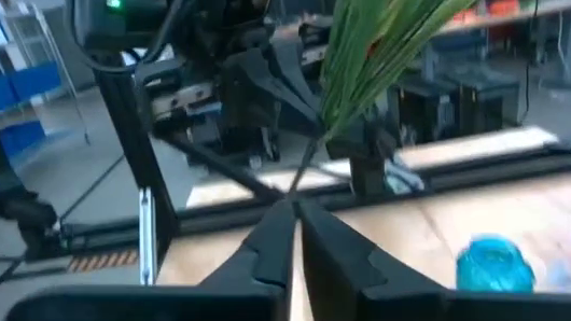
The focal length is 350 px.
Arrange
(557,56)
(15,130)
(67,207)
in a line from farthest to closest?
1. (15,130)
2. (557,56)
3. (67,207)

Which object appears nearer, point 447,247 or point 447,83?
point 447,247

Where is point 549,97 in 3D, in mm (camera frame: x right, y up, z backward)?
(2160, 518, -2936)

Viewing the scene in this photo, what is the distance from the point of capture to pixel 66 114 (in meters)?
4.78

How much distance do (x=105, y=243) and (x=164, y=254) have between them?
12.1 centimetres

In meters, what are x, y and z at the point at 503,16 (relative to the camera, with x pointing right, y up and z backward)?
(1.580, 1.045, -2.570)

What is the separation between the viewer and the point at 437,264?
45.5 cm

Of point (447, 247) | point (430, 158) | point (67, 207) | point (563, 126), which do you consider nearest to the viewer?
point (447, 247)

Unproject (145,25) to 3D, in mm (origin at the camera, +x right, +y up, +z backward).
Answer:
(-112, 108, -269)

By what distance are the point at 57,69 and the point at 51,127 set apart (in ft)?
3.24

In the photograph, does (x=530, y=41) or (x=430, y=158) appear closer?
(x=430, y=158)

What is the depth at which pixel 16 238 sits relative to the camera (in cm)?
244.7

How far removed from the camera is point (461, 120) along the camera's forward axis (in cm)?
215.1

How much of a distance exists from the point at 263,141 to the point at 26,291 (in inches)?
72.84

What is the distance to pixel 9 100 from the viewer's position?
10.557 feet

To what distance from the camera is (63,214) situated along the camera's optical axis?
2.62 m

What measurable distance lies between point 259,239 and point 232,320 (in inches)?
1.62

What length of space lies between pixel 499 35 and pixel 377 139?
4423 mm

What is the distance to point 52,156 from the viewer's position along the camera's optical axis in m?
4.00

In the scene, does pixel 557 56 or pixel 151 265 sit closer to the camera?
pixel 151 265

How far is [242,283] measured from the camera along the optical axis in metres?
0.06

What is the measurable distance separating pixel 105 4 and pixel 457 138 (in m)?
2.30

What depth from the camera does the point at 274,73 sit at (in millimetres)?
252
